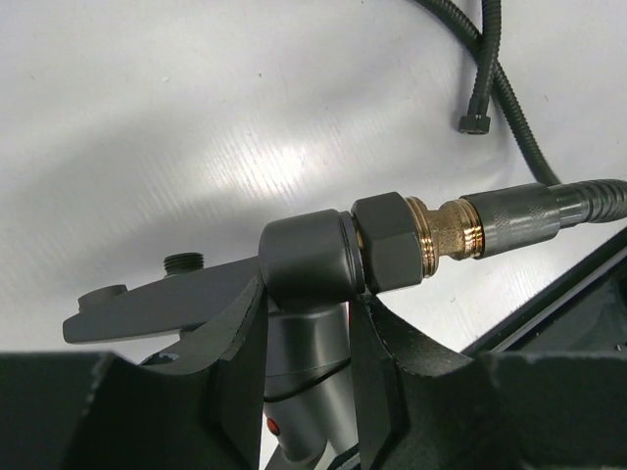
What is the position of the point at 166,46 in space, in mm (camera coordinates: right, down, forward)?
(-95, -124, 242)

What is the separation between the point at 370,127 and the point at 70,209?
21.4 centimetres

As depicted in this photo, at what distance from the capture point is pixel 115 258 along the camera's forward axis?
24.6 centimetres

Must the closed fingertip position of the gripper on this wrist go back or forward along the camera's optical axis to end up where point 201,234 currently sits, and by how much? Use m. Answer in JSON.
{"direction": "forward", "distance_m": 0.113}

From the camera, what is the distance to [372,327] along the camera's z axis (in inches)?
3.76

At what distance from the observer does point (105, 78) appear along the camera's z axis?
0.763ft

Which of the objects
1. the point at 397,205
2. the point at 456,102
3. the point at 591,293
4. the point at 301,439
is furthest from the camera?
the point at 591,293

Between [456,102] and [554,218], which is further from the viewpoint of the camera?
[456,102]

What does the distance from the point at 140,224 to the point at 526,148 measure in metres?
0.32

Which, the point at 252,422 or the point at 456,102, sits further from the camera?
the point at 456,102

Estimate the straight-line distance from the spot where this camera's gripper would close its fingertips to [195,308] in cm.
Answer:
4.7

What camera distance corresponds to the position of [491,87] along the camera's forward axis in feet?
1.08

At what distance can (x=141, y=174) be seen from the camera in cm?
24.6

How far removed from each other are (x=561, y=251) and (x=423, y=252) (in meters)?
0.34

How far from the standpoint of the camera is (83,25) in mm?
226

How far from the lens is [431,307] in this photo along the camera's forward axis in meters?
0.34

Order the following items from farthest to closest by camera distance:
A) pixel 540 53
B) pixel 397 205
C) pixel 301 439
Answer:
pixel 540 53 > pixel 301 439 > pixel 397 205

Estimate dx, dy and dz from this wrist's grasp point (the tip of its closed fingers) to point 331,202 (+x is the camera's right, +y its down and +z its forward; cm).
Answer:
(1.3, -4.7, 14.3)

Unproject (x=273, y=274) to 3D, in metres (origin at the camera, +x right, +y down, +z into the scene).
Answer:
(-0.013, 0.011, 0.121)

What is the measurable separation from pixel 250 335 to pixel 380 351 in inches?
1.33

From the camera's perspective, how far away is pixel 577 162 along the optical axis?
0.38m

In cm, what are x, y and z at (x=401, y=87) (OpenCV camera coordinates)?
(6.7, -12.1, 30.1)

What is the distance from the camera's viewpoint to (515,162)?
0.35m

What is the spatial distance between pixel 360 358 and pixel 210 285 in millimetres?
73

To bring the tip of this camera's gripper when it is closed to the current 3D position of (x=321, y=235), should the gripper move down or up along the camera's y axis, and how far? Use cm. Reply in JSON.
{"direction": "up", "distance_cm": 1.9}

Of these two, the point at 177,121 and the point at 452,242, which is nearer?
the point at 452,242

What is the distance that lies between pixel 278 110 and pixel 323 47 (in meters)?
0.06
